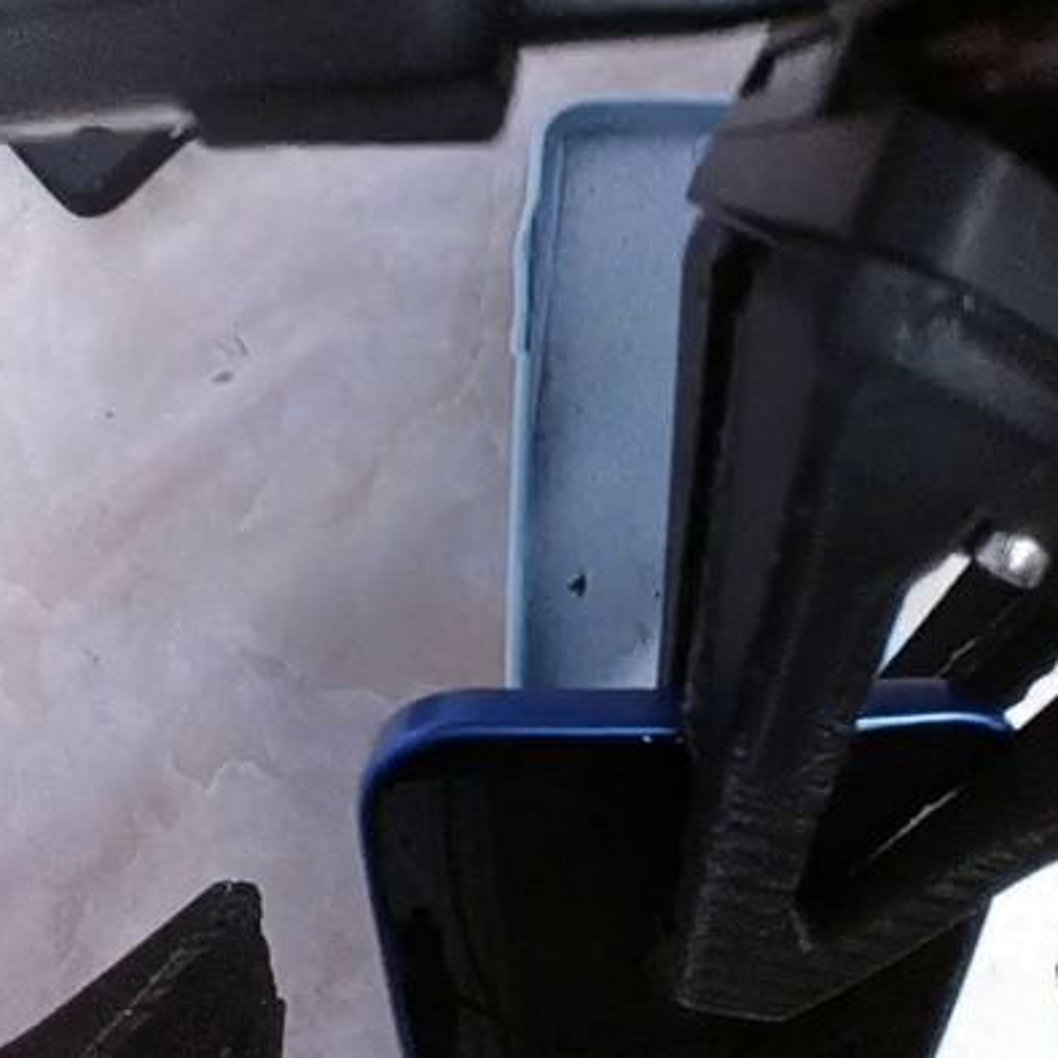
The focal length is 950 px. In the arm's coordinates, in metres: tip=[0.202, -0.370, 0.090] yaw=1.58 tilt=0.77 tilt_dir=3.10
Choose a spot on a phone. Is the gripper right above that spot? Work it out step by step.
Phone: pixel (519, 809)
Where the gripper would land: (666, 938)
Gap right in the picture: about -0.014 m
Gap up in the picture: about 0.016 m
Picture right, in the arm's axes = (cos(yaw), sin(yaw)) = (cos(1.58), sin(1.58)) = (-0.009, 1.000)
Picture up, in the arm's axes = (-sin(yaw), cos(yaw)) = (-1.000, -0.009)
Move = gap right * picture right + gap up * picture up = -0.014 * (-0.009, 1.000) + 0.016 * (-1.000, -0.009) = (-0.016, -0.014) m
New position = tip + move = (0.202, -0.370) + (-0.016, -0.014) = (0.186, -0.384) m
Distance to move = sqrt((-0.016)^2 + (-0.014)^2) = 0.021 m
Lined up (within 0.02 m)? 0.021 >= 0.02, so no
